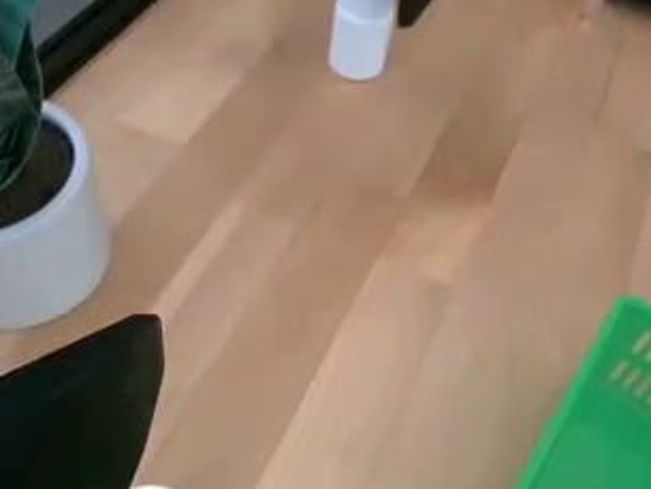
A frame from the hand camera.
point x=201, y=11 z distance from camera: 0.521m
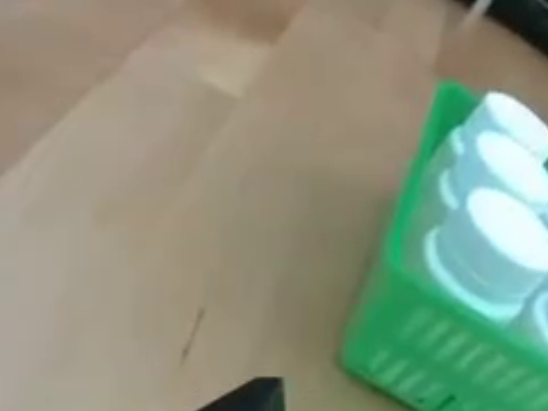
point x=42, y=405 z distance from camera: 0.188m
